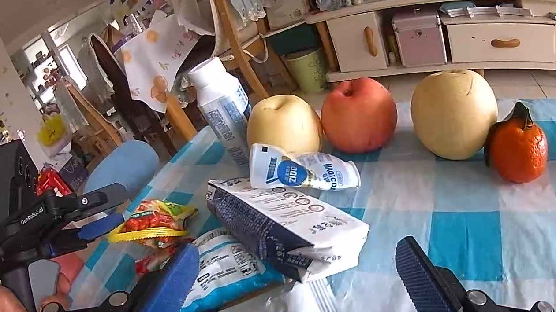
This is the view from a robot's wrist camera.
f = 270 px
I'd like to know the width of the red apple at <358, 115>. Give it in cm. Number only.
7.3
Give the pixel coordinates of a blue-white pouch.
<226, 273>
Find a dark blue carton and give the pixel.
<288, 229>
